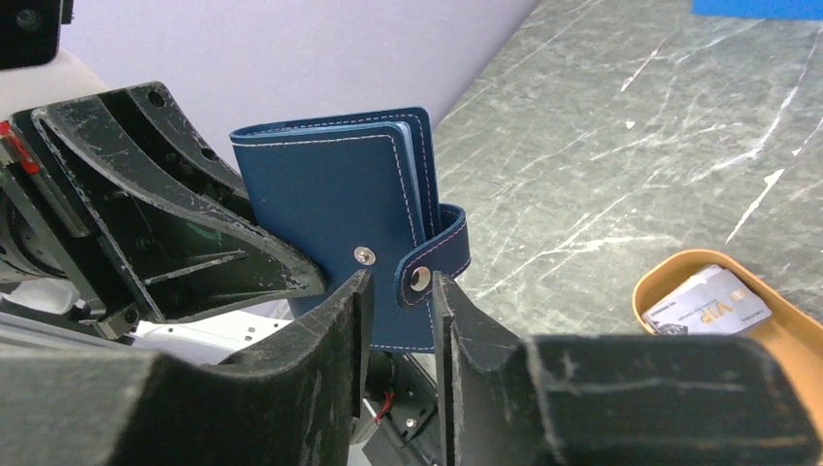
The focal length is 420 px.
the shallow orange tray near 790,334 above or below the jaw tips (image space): below
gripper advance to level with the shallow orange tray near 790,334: 88 millimetres
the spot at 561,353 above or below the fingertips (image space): below
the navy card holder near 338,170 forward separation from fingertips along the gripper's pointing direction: 33 millimetres
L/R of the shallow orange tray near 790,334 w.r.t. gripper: right
